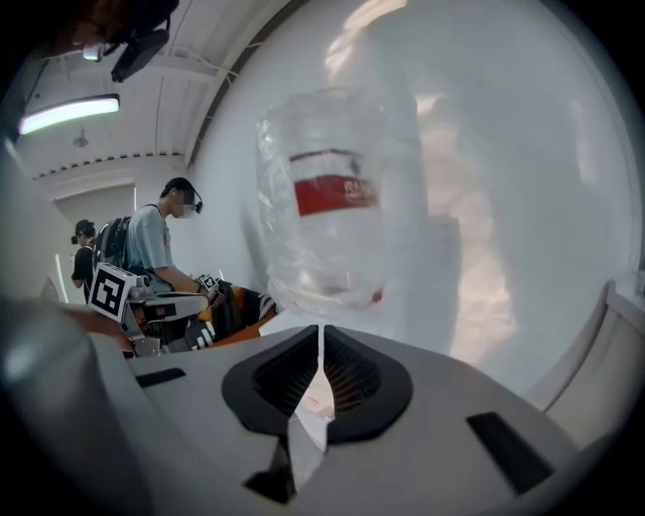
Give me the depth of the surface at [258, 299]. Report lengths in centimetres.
104.0 centimetres
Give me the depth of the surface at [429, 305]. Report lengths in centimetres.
42.3 centimetres
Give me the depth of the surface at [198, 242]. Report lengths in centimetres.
224.4 centimetres
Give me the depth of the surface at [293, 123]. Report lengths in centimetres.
23.0 centimetres
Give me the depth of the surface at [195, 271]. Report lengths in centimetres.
219.2 centimetres
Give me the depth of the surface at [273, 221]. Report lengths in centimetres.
29.8 centimetres
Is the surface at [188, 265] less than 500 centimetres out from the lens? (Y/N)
Y
